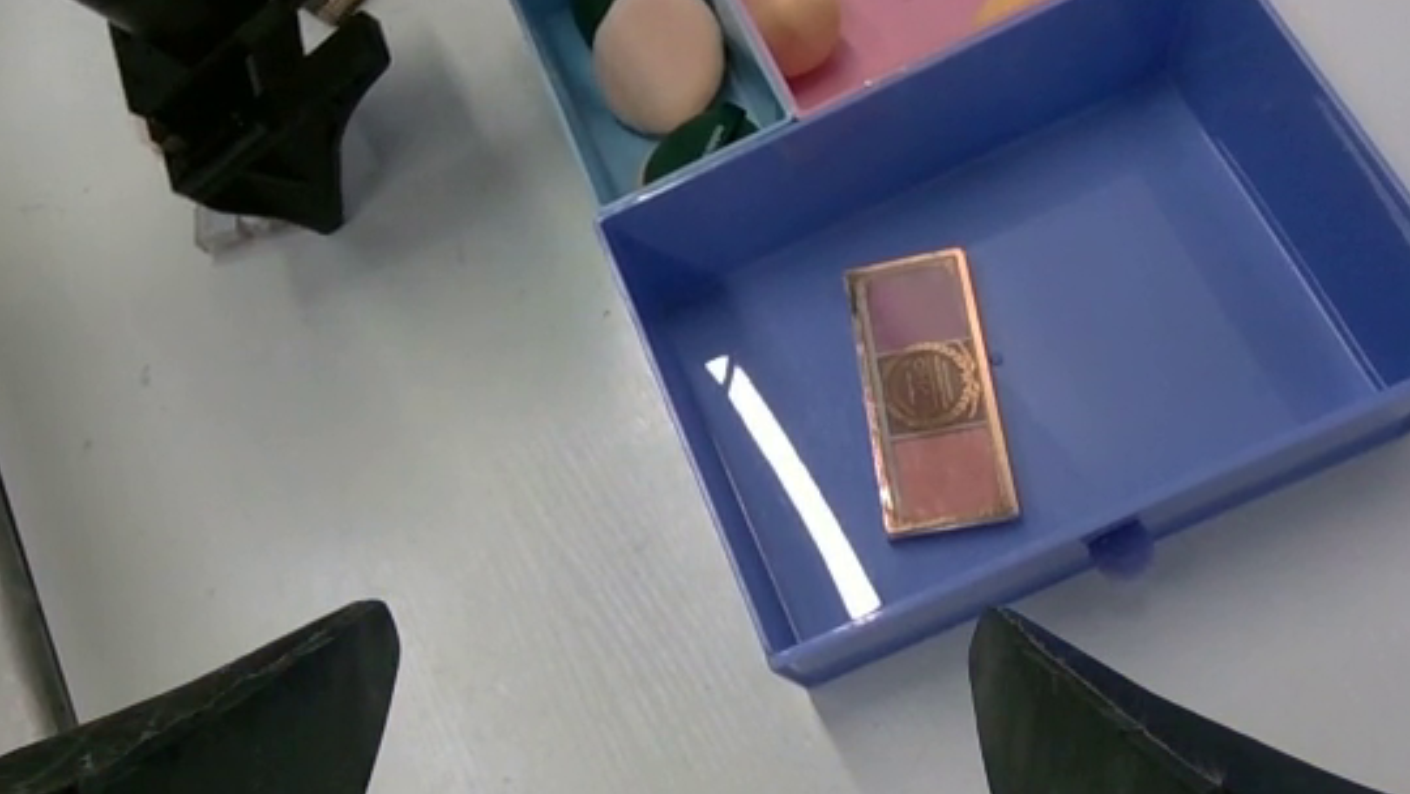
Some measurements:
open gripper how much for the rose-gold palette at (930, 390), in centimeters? I'd put it at 4.5 cm.
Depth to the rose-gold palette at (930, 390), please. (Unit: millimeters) The camera is 370 mm from the rose-gold palette at (930, 390).
